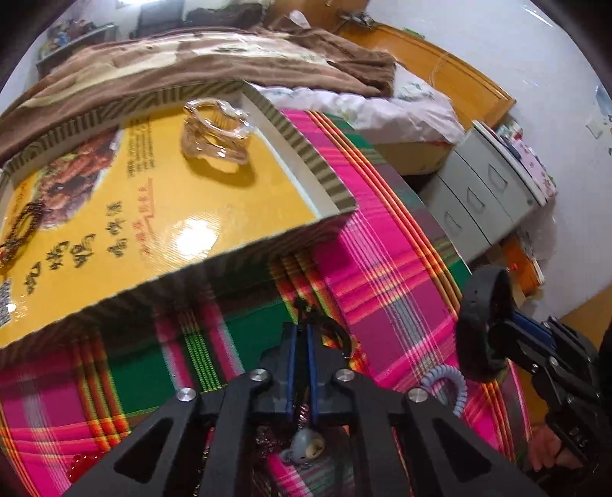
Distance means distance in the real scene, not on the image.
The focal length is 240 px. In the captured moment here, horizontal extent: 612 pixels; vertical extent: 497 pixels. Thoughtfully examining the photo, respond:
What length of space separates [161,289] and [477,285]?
0.482 feet

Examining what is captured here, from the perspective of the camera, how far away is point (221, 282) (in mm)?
132

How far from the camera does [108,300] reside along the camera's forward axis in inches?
3.09

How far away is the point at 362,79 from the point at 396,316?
914 millimetres

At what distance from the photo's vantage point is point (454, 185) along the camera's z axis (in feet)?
2.49

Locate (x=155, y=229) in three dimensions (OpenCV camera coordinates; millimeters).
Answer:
(-96, -25, 130)

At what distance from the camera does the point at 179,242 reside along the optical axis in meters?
0.13

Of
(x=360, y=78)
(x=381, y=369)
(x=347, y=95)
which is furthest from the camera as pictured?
(x=360, y=78)

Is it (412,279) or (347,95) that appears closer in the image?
(412,279)

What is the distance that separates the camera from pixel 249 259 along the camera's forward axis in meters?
0.12

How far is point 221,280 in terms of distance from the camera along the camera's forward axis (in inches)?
5.22

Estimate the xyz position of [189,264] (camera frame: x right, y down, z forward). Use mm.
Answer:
(-50, -1, 95)

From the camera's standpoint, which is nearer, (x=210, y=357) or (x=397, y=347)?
(x=210, y=357)

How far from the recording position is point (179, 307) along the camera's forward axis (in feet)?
0.39

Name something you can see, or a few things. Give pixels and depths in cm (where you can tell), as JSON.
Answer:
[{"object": "black band", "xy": [337, 337]}, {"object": "clear bracelet", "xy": [214, 132]}, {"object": "tray", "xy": [298, 153], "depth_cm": 17.7}]

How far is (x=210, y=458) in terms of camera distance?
0.135 ft

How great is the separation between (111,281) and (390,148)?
0.75 meters

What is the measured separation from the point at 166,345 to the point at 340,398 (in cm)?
9.4
